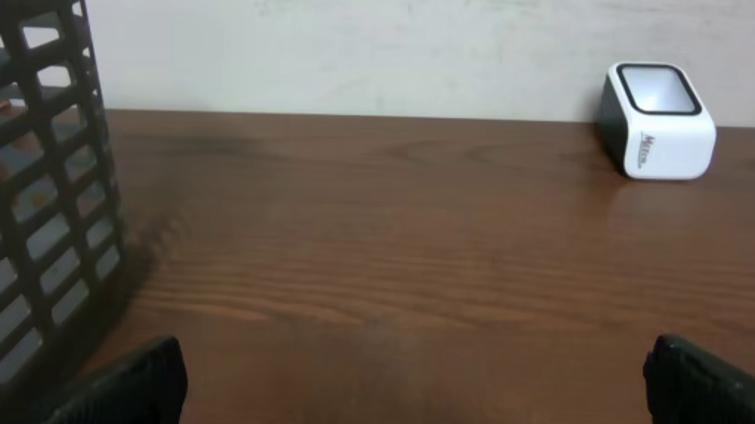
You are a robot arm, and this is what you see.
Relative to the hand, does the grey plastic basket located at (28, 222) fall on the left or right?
left

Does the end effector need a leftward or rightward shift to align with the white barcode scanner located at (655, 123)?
right

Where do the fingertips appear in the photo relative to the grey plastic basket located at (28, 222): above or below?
below

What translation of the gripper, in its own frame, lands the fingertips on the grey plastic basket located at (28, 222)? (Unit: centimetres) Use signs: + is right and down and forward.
-18.0, 3.9, 12.4

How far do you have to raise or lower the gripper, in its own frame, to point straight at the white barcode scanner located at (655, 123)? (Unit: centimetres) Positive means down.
7.1

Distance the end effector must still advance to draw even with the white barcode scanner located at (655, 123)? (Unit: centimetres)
37.5

